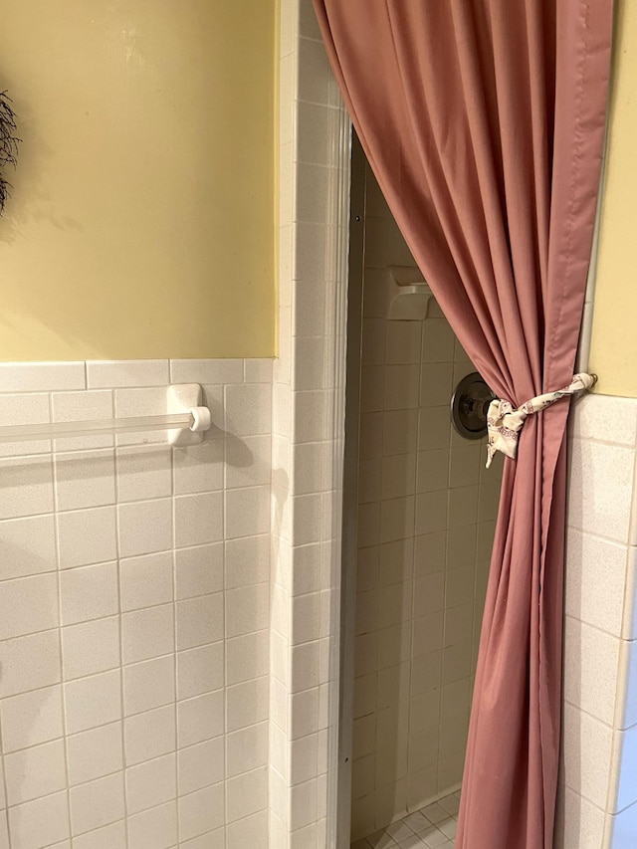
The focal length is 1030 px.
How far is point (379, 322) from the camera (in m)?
2.25
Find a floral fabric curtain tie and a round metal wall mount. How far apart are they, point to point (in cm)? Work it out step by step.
Floral fabric curtain tie: at (516, 418), depth ≈ 159.8 cm
Round metal wall mount: at (471, 406), depth ≈ 243.8 cm
Difference in the image plane ≈ 6.4 cm
Depth difference = 243.8 - 159.8 = 84.0 cm
Straight-line distance = √(difference in the image plane² + depth difference²) = √(6.4² + 84.0²) = 84.2 cm
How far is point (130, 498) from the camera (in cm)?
191.9
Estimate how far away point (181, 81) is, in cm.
188.1
